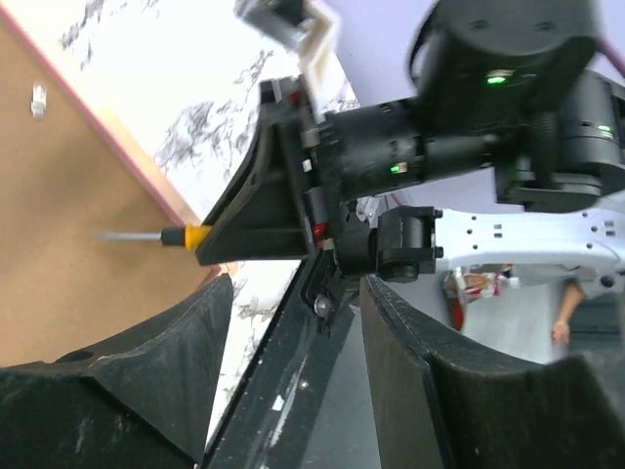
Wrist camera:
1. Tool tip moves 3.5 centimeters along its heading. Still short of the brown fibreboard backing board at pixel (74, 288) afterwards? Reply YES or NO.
YES
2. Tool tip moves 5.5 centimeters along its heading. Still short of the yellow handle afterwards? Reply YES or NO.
YES
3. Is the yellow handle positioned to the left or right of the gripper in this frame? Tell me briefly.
Pretty sure it's left.
